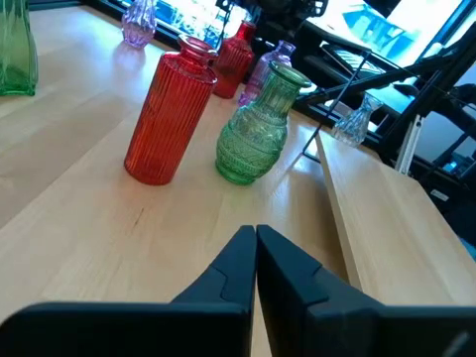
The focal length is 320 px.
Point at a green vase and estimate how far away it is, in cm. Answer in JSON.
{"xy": [252, 139], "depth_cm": 34.5}
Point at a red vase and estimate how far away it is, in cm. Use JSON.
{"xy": [183, 82], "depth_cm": 25.7}
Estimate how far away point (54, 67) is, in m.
0.402
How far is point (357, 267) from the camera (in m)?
0.273
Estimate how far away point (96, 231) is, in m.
0.243
